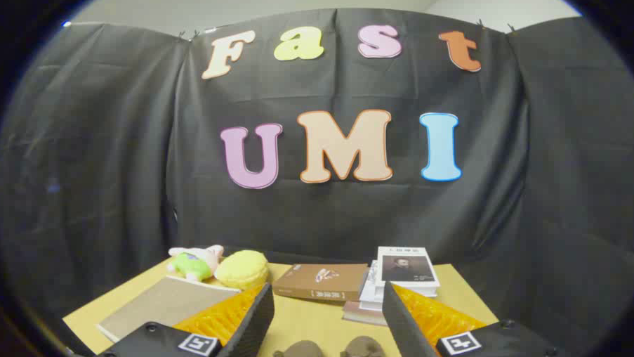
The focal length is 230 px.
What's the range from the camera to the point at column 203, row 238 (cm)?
106.5cm or so.
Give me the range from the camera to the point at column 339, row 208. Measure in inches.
It's roughly 38.5in from the lens.
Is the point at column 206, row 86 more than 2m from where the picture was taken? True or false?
False
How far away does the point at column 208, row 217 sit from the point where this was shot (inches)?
That's 41.9in.
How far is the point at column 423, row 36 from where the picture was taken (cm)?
It's 79.8cm away.
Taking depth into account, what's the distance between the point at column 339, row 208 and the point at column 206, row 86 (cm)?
They're about 100.9cm apart.
